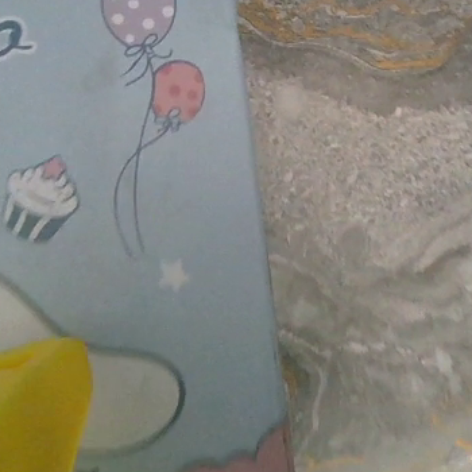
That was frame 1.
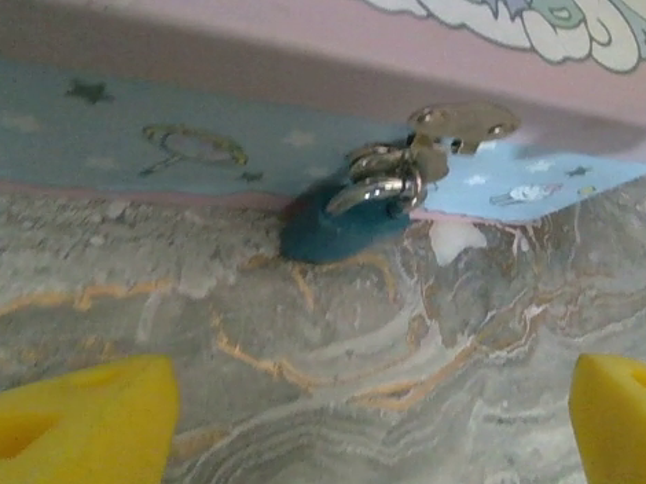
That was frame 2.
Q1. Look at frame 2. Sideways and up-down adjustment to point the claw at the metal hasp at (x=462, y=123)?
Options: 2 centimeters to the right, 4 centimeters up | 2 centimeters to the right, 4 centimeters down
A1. 2 centimeters to the right, 4 centimeters up

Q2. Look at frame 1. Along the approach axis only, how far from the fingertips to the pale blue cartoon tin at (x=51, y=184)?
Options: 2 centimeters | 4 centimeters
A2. 2 centimeters

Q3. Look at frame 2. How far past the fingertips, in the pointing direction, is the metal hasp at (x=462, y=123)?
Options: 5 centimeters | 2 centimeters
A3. 2 centimeters

